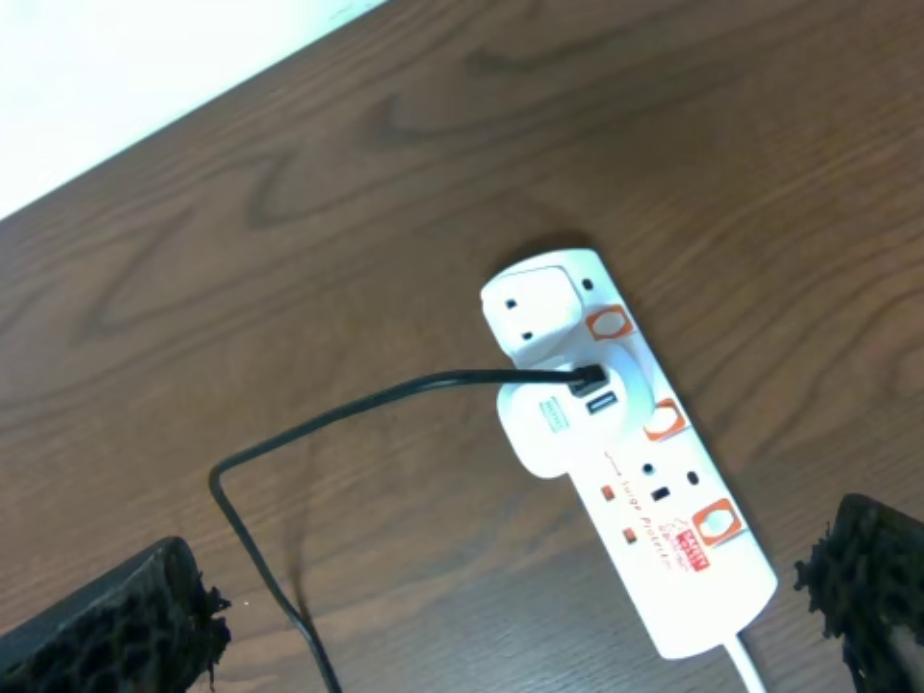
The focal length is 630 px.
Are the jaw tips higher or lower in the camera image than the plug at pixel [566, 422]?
Lower.
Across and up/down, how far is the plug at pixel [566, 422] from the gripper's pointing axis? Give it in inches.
Right 1.3 inches, then down 3.1 inches.
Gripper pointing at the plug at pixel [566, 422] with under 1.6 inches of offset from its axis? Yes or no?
no
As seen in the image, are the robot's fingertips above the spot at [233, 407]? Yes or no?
No.
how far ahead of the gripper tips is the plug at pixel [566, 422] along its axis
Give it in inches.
Approx. 6.8 inches.
